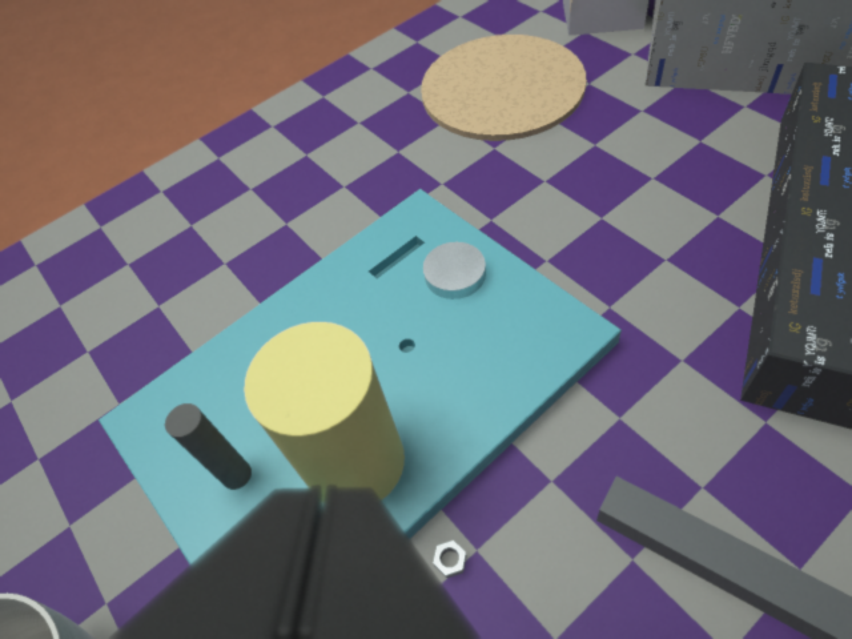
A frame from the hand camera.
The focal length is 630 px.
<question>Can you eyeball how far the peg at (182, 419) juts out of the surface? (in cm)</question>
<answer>4.5 centimetres</answer>
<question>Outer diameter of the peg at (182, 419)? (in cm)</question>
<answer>1.1 centimetres</answer>
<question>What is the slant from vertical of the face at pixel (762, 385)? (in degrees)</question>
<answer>0°</answer>
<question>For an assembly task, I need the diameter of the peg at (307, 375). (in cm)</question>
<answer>3.6 centimetres</answer>
